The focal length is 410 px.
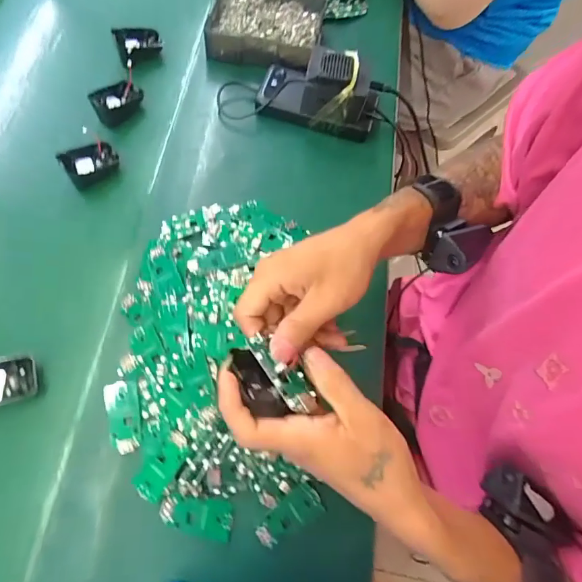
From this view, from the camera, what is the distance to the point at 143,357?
40.9 centimetres

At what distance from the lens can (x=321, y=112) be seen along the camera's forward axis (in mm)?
519

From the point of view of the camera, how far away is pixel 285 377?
0.29 m

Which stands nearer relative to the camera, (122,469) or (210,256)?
(122,469)

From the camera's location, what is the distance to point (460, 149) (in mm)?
921

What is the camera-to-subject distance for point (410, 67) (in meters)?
0.80

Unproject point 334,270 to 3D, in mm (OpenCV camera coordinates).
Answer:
(29, -15, 296)

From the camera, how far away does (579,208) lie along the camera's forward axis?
0.932 ft

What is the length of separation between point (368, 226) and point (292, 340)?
10.8 cm

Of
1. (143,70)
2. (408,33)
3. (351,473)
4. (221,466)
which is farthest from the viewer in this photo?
(408,33)

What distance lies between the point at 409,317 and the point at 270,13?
0.48 metres

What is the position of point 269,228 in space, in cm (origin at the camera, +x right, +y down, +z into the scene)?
(-2.8, -7.1, 46.5)

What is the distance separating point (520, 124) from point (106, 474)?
476 millimetres

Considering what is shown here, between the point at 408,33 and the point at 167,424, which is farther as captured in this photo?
the point at 408,33

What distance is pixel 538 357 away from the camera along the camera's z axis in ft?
1.00

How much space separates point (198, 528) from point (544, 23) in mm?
924

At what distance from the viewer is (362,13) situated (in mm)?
643

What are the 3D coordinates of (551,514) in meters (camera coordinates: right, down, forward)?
(0.185, 0.162, 0.327)

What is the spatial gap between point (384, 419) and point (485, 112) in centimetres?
84.7

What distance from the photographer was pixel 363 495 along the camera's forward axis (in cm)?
26.6

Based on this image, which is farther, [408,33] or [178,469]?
[408,33]

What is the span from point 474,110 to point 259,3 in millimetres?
521

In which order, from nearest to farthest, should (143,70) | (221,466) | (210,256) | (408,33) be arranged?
(221,466)
(210,256)
(143,70)
(408,33)
